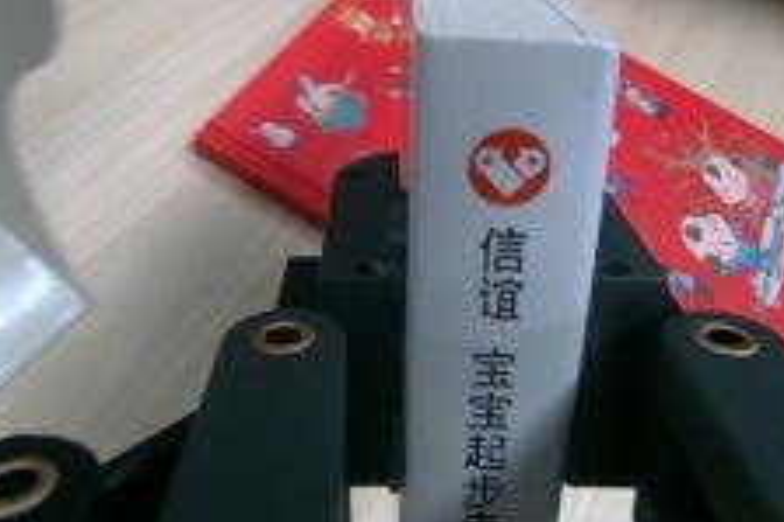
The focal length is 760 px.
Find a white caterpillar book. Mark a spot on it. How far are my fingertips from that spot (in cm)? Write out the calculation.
Where the fingertips would meet: pixel (456, 215), depth ≈ 11.4 cm
White caterpillar book: pixel (512, 61), depth ≈ 6.4 cm
Ahead = object depth − fingertip depth = 6.4 − 11.4 = -5.0 cm
Right of the fingertips ≈ 0.1 cm
Down from the fingertips ≈ -1.6 cm
Straight-line distance = √(ahead² + right² + down²) = √((-5.0)² + 0.1² + (-1.6)²) = 5.3 cm
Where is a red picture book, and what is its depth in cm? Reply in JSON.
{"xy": [719, 190], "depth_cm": 33.9}
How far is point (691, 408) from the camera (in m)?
0.065
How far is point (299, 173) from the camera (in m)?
0.288
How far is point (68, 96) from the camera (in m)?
0.296
